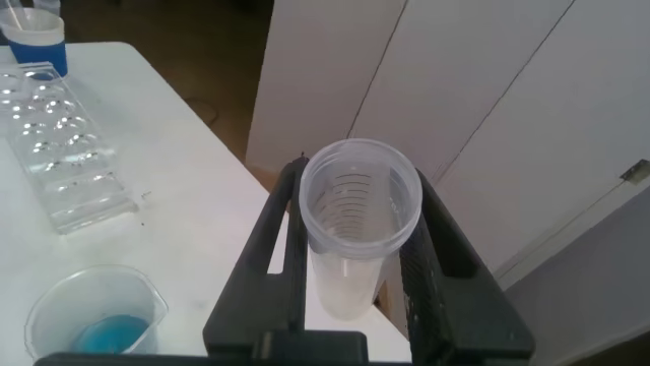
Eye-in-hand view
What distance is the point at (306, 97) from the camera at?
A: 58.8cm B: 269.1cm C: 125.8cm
C
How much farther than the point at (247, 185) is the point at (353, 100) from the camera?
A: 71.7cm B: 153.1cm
A
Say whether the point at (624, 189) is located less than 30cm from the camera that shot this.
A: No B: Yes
A
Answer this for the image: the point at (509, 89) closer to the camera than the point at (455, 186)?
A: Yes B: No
A
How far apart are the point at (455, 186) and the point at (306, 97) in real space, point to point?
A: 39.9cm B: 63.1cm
B
